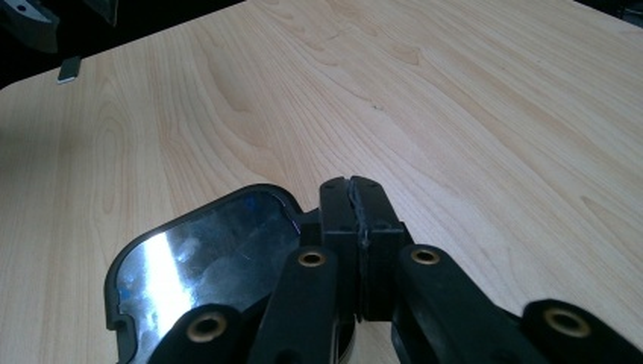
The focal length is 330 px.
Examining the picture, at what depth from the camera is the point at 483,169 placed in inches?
9.02

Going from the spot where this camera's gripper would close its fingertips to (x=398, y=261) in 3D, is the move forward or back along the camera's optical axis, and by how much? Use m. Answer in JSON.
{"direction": "back", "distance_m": 0.041}

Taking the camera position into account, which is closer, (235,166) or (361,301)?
(361,301)

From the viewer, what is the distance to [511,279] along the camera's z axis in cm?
18.3

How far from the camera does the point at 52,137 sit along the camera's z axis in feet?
1.05

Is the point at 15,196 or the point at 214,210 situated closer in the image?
the point at 214,210

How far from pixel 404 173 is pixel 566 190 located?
0.10 metres

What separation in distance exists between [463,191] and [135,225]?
235 mm

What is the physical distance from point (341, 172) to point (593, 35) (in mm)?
271

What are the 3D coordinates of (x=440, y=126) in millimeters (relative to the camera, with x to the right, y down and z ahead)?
(94, -43, 258)

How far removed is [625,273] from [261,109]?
27.7 cm

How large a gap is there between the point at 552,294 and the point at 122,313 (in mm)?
203

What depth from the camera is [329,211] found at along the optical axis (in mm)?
90

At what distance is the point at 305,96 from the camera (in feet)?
1.00

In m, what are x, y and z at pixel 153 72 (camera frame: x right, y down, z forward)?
(-0.186, -0.122, 0.366)

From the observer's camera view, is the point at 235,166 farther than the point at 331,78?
No

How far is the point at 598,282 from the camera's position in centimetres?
17.6

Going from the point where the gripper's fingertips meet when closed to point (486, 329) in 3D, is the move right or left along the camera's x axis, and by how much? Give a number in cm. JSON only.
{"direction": "right", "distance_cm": 1.7}

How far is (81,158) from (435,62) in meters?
0.34

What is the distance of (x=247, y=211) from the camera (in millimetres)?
130

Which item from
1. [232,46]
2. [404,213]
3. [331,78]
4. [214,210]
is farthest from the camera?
[232,46]

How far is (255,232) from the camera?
116 millimetres

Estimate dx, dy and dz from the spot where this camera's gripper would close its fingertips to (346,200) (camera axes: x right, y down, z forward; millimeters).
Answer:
(-1, -1, -17)

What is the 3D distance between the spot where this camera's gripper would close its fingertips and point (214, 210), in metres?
0.05

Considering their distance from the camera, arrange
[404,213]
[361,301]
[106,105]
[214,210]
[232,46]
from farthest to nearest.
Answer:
[232,46]
[106,105]
[404,213]
[214,210]
[361,301]

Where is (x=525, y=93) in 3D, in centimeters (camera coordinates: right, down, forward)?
(16.7, -7.2, 26.8)

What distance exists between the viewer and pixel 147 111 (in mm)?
325
